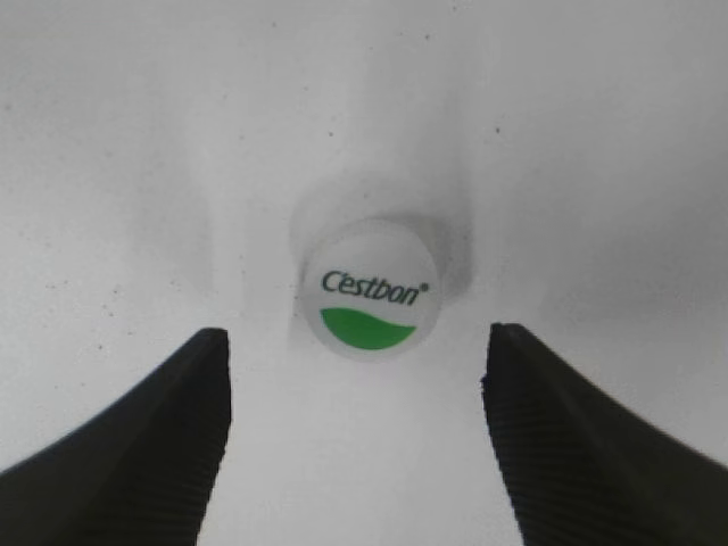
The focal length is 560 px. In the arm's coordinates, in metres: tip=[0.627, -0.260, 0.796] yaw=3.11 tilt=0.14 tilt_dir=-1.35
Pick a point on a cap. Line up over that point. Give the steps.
Cap: pixel (365, 287)
Where the gripper would land: (361, 369)
Gap right in the image ~ 0.001 m
Gap up in the image ~ 0.020 m
Image right, in the arm's axes = (cos(yaw), sin(yaw)) = (cos(3.11), sin(3.11)) = (-1.000, 0.032)
Image up, in the arm's axes = (-sin(yaw), cos(yaw)) = (-0.032, -1.000)
Move = gap right * image right + gap up * image up = 0.001 * (-1.000, 0.032) + 0.020 * (-0.032, -1.000) = (-0.002, -0.020) m
Goal = tip + move = (0.627, -0.260) + (-0.002, -0.020) = (0.625, -0.280) m
Length of the move = sqrt((-0.002)**2 + (-0.020)**2) = 0.02010 m
Already lined up (within 0.02 m)? 0.02010 >= 0.02, so no
